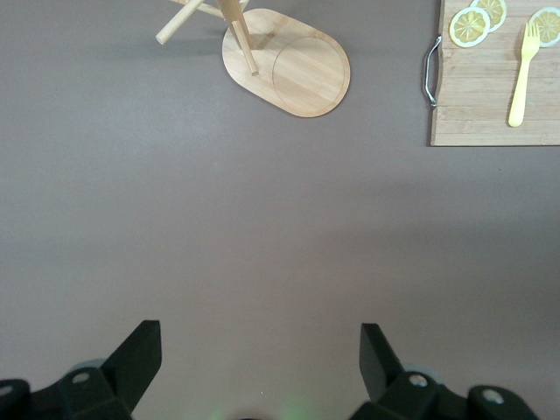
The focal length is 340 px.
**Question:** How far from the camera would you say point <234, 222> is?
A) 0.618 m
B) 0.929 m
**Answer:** A)

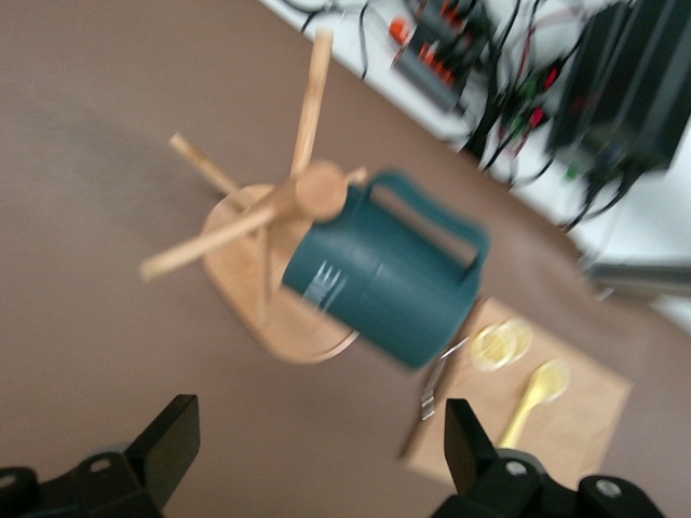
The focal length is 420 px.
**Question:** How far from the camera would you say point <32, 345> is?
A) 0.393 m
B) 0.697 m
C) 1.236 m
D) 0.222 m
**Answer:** A)

